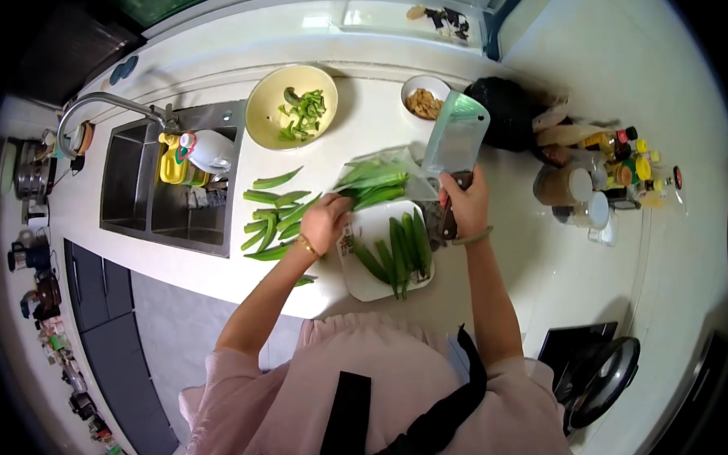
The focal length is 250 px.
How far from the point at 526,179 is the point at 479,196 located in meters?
0.327

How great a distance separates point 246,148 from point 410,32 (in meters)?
0.458

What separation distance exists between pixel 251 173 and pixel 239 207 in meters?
0.088

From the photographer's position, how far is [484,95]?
42.1 cm

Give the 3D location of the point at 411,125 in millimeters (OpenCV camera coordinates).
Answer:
(110, -234, 537)

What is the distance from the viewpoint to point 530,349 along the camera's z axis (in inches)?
21.95

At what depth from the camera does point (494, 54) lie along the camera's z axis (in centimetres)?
35.0

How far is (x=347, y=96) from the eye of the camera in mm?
537

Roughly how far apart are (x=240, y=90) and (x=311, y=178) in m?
0.331

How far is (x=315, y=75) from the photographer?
1.721ft

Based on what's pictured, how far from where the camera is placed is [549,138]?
43.9cm

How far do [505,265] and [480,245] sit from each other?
0.915ft

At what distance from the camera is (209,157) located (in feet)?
1.783

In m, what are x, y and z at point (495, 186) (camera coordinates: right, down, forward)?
(0.305, -0.096, 0.525)

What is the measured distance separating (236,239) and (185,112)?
447 mm

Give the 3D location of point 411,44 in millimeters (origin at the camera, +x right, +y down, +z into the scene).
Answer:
(96, -374, 408)

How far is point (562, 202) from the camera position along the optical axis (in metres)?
0.457

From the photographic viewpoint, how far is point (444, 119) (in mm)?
368
